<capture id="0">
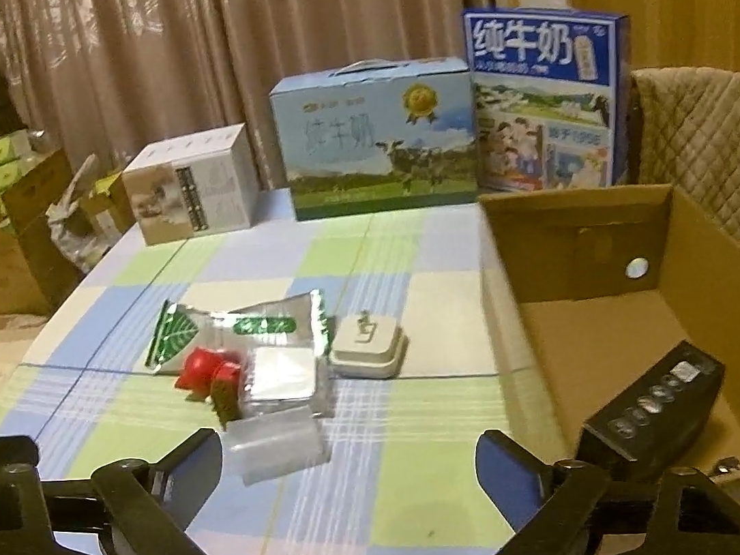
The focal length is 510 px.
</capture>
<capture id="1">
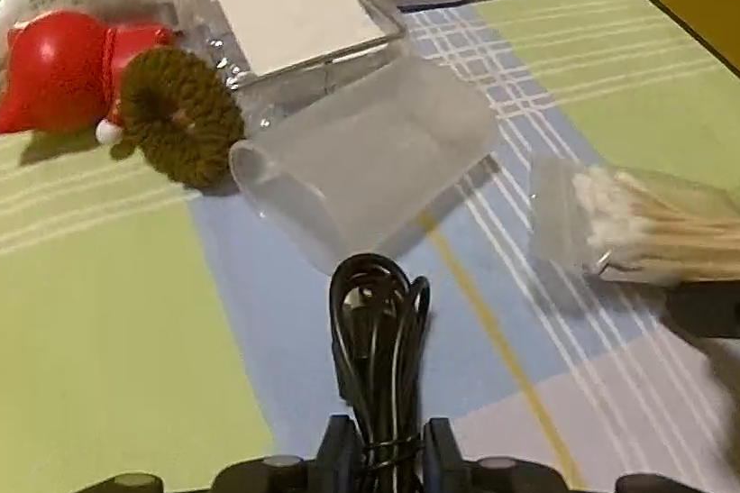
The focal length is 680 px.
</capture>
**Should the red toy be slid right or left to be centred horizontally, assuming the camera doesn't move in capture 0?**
Right

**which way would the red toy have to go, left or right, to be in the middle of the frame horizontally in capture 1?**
Right

